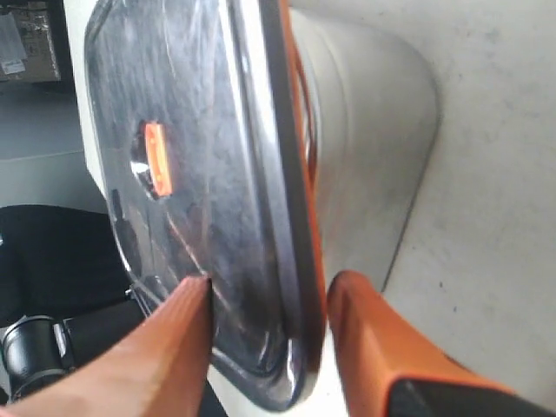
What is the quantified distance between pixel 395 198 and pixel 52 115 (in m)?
2.062

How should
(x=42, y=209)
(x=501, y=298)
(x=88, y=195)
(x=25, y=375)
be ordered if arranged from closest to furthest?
(x=501, y=298) → (x=25, y=375) → (x=42, y=209) → (x=88, y=195)

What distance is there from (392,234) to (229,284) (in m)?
0.071

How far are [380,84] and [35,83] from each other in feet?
6.827

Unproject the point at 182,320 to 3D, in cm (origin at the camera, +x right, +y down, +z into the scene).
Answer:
(-1.9, 2.7, 8.9)

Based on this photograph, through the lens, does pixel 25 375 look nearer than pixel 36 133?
Yes

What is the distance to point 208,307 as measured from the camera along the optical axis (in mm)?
109

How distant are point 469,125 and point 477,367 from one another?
0.081 m

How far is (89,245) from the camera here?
143.1cm

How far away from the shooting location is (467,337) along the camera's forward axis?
14.6 centimetres

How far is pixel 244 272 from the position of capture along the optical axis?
0.354 ft

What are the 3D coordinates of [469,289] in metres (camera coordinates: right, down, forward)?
(0.063, 0.033, 0.142)

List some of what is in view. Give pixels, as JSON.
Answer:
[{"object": "lid", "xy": [200, 156]}]

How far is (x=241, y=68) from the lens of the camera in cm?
9.0

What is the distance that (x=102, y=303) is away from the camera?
5.354 ft

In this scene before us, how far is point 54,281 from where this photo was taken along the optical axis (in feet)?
4.941

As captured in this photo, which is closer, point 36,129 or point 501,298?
point 501,298

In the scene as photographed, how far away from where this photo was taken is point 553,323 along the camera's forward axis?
120 mm
